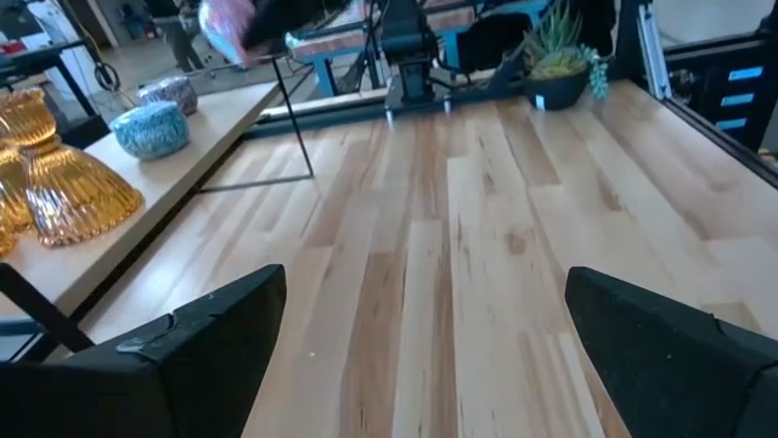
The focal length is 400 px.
Q1. Should the amber candle stick holder @ column 82, row 200 go down or up in the frame in order to reach the pale blue patterned holder @ column 150, row 129?
A1. Up.

Q2. Say left or right: where is the gripper relative to the pale blue patterned holder @ column 150, row 129 in the picture?
A2. Right.

Q3. In the photo, do the fingertips sit to the right or to the left of the amber candle stick holder @ column 82, row 200?
A3. Right.

